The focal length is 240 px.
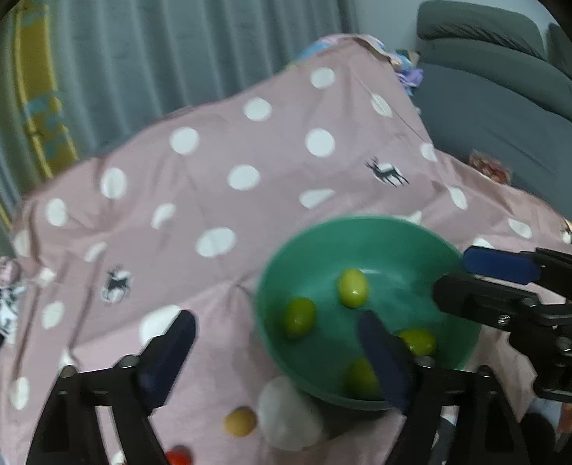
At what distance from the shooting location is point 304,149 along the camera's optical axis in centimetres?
55.1

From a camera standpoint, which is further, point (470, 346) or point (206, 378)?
point (206, 378)

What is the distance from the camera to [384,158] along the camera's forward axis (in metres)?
0.522

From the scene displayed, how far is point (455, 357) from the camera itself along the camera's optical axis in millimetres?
137

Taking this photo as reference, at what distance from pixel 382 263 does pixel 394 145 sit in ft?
1.227

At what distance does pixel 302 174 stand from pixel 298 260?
31.0cm

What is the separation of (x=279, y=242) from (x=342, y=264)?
4.60 inches

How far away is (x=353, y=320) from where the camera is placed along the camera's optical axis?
24.5 centimetres

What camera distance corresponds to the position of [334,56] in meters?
0.515

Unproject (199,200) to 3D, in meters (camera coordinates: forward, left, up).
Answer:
(0.490, 0.185, 0.071)

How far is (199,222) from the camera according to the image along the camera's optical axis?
437 millimetres

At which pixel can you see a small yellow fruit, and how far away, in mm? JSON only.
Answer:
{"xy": [240, 422], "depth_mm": 155}

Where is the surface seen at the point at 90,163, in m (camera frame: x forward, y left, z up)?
(0.413, 0.464, 0.177)

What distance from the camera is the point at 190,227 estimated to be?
42.8 centimetres

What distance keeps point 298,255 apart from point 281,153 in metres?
0.361

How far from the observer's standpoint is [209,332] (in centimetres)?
25.3

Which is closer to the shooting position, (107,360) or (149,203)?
(107,360)
